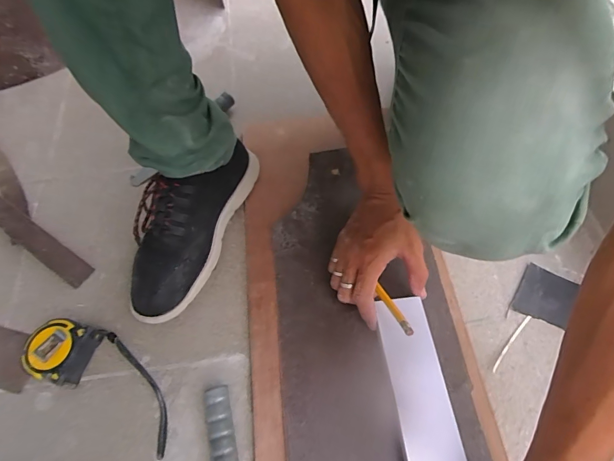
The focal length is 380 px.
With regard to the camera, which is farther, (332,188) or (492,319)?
(332,188)

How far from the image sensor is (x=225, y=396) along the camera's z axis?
39.2 cm

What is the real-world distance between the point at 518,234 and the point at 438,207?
0.157ft

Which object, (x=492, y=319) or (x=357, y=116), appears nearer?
(x=357, y=116)

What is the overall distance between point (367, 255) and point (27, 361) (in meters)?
0.384

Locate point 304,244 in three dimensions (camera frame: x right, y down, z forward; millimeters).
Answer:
(-4, 18, 482)

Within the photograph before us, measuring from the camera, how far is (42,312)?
46.0cm

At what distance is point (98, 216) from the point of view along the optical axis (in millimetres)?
532

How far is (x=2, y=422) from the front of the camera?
0.408 m

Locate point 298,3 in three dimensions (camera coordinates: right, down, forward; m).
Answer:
(-0.008, -0.204, 0.342)

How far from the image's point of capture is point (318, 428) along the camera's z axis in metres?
0.388

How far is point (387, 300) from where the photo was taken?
0.395 meters

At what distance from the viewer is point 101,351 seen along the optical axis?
0.436m

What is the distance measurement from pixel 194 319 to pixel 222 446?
5.69 inches

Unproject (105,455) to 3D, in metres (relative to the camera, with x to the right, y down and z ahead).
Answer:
(-0.212, 0.236, 0.392)

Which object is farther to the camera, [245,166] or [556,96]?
[245,166]

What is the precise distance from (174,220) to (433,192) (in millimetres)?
311

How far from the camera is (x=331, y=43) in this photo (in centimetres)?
35.9

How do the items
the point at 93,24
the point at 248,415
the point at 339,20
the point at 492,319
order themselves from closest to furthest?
the point at 93,24 → the point at 339,20 → the point at 248,415 → the point at 492,319

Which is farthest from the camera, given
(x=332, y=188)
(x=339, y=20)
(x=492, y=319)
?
(x=332, y=188)

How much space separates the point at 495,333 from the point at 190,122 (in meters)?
0.407

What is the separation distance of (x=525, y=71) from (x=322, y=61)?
0.677 ft

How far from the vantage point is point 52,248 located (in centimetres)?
49.2
